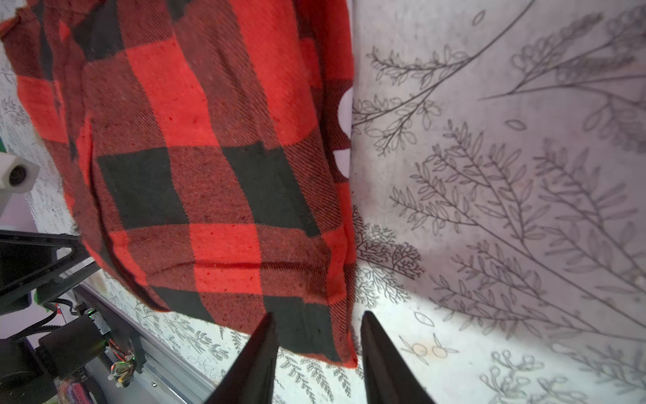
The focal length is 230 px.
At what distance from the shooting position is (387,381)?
0.202 ft

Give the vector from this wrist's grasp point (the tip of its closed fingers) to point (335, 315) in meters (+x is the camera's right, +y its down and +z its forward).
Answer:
(0.009, 0.004, 0.017)

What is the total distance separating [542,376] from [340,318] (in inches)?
3.21

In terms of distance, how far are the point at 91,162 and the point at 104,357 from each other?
44.0cm

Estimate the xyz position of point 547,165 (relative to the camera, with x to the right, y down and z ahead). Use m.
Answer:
(0.074, -0.009, 0.073)

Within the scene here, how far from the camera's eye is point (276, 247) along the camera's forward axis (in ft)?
0.380

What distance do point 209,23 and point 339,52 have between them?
1.76 inches

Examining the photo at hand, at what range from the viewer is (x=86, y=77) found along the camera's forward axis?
105 mm

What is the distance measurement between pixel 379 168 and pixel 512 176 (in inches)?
1.81

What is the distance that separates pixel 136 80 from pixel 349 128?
0.305ft

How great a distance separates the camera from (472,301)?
0.095 m

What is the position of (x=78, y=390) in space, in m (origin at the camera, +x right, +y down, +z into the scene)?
(-0.570, 0.431, 0.537)

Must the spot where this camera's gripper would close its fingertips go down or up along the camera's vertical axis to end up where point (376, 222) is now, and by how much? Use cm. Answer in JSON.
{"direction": "up", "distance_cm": 3.9}

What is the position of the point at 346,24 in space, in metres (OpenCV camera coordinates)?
(0.010, -0.059, 0.084)

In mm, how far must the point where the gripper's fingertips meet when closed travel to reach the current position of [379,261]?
40

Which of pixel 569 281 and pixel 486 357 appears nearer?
pixel 569 281

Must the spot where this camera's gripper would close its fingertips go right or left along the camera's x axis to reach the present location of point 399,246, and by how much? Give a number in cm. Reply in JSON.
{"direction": "right", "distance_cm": 3.8}

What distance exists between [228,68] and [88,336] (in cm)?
46.1

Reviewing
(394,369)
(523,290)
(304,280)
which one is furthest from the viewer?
(304,280)

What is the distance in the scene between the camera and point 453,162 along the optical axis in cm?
8.5

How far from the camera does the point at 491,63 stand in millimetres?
73

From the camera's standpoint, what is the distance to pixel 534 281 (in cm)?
8.3

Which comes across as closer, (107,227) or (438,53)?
(438,53)

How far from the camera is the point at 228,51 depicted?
71 millimetres

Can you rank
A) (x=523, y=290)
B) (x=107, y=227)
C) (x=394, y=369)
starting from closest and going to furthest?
(x=394, y=369)
(x=523, y=290)
(x=107, y=227)

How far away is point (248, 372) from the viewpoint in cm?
6.4
